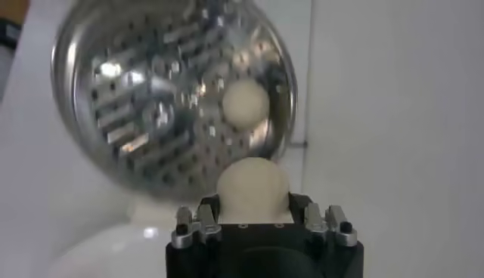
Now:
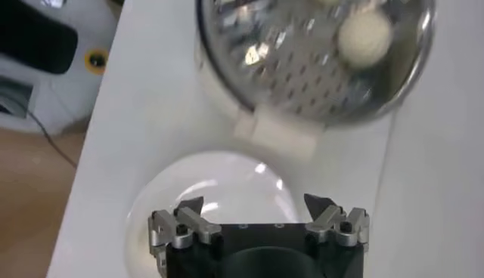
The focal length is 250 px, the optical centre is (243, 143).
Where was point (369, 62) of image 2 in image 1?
[250, 124]
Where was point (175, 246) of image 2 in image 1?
on the gripper
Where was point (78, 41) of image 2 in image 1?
out of view
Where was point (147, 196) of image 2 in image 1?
out of view
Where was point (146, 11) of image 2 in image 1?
[35, 87]
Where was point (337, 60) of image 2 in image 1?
[223, 124]
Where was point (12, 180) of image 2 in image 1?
out of view
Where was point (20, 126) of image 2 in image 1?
out of view
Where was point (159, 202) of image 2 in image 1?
out of view
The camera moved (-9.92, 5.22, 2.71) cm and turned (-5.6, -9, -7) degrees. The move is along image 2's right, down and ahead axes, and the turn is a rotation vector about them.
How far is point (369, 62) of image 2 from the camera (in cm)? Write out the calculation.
In image 1: (250, 124)
Lens distortion: small
Without the rotation = (250, 124) rotated by (5.6, 9, 7) degrees = (294, 102)
Parallax in x = 294 - 369 = -75 px
Pixels from centre = 294 - 243 = 51 px
Depth = (focal length × move right - pixels from centre × move ahead) / parallax = (250 × (-9.92) - 51 × 2.71) / (-75) = (-2480 - 138.21) / (-75) = -2618.21 / (-75) = 34.9 cm
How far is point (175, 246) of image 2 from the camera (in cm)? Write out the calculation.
In image 1: it moves with the camera, so can't triangulate
Estimated depth ≈ 14.0 cm
